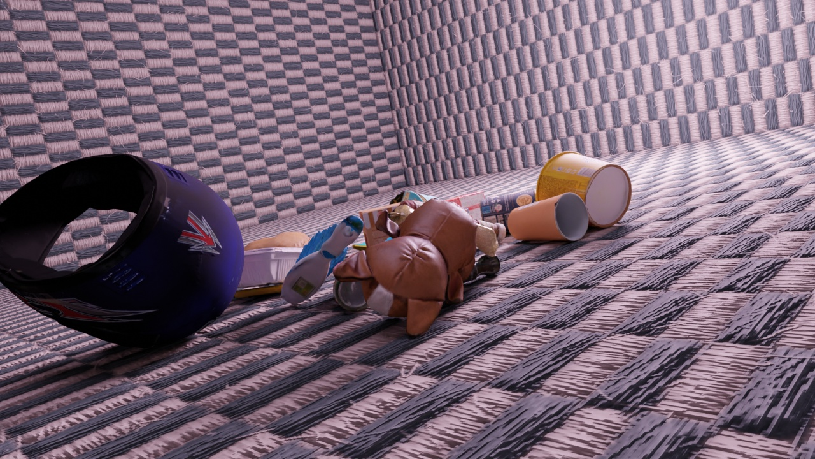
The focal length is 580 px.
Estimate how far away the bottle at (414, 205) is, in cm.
102.3
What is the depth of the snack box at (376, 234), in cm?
121.8
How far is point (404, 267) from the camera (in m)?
0.623
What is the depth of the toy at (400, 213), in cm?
80.6
